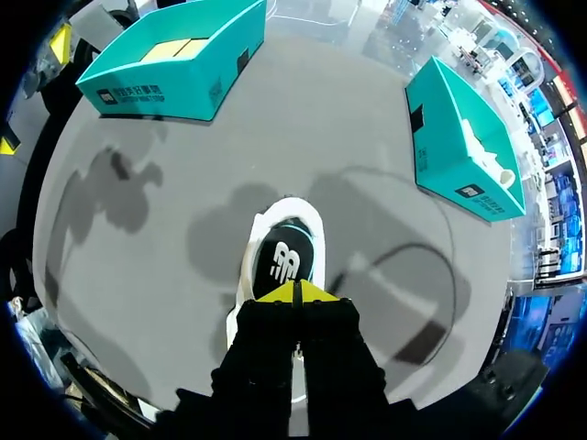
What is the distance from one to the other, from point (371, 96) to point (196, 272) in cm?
47.6

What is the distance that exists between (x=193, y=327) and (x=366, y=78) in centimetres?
61.2

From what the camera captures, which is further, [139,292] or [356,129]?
[356,129]

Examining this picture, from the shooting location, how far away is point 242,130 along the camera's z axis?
0.967 ft

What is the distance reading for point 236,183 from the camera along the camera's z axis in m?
0.28

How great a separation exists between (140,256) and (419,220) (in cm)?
49.0

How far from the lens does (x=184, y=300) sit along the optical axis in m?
0.23

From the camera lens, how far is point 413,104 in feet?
1.16

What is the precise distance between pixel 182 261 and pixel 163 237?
0.160 feet

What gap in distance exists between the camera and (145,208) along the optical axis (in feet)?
0.80

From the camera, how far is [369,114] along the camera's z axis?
0.34 m

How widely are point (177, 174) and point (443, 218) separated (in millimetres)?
511

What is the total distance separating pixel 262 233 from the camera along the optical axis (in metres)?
0.19

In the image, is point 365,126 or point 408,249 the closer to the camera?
point 408,249

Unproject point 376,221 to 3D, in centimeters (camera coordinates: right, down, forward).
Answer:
(12.9, 1.7, 30.1)

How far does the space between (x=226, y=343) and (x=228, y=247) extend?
149mm

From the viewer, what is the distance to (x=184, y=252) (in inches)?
9.64

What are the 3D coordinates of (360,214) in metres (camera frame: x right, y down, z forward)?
(0.100, 0.005, 0.299)

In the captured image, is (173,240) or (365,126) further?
(365,126)

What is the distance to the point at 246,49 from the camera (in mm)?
283

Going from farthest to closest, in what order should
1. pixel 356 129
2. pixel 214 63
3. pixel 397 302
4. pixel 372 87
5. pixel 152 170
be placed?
pixel 372 87 > pixel 356 129 > pixel 397 302 > pixel 152 170 > pixel 214 63

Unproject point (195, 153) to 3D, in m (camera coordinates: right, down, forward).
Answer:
(-0.165, -0.093, 0.275)

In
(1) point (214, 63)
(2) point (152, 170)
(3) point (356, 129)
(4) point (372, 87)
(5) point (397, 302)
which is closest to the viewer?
(1) point (214, 63)
